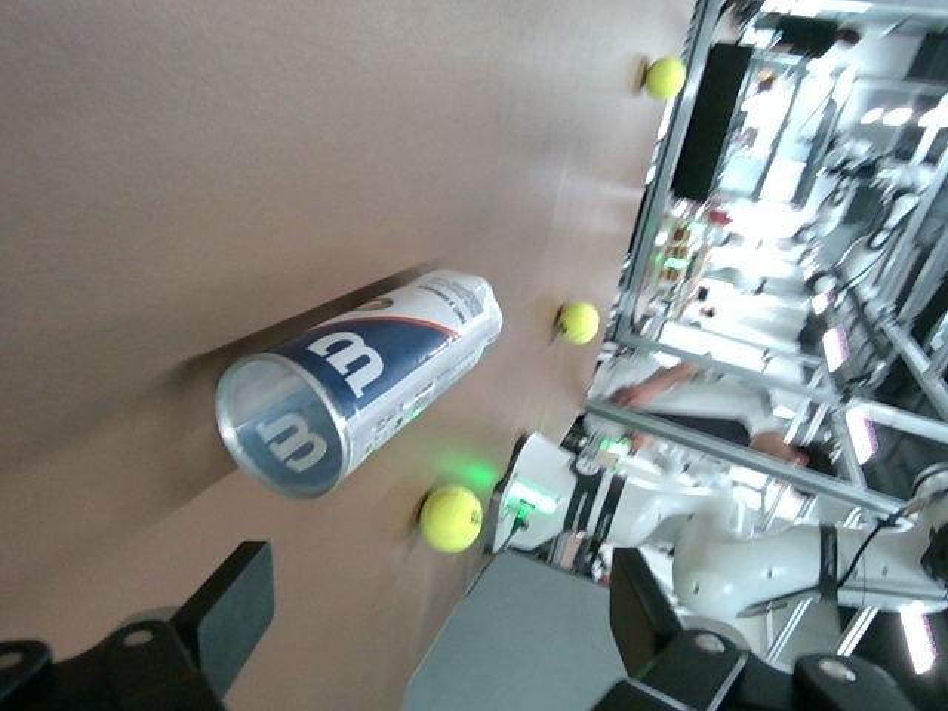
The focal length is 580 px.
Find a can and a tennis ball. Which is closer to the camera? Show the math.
Can: at (307, 406), depth ≈ 26.4 cm
Tennis ball: at (667, 74), depth ≈ 97.8 cm
Compare the depths: 26.4 < 97.8
Closer: can
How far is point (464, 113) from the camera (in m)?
0.424
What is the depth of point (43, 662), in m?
0.098
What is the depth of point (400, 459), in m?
0.516
